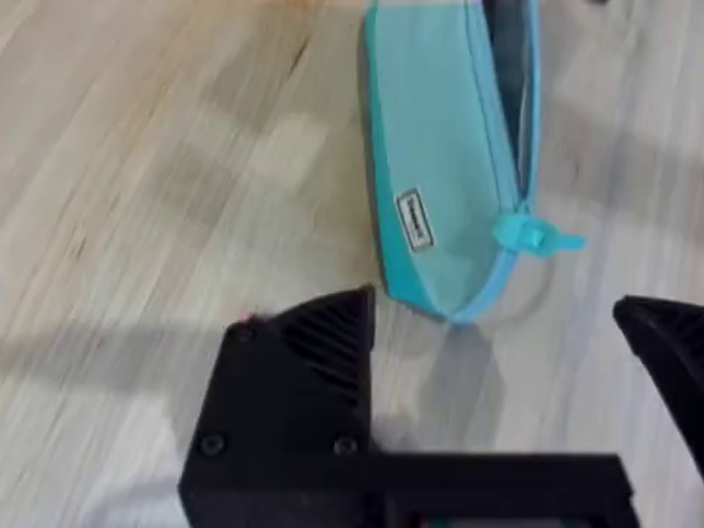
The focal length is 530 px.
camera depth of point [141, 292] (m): 0.29
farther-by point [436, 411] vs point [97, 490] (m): 0.05
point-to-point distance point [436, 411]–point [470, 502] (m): 0.23
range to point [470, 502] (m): 0.10
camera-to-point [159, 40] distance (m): 0.32
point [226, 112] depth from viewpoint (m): 0.33
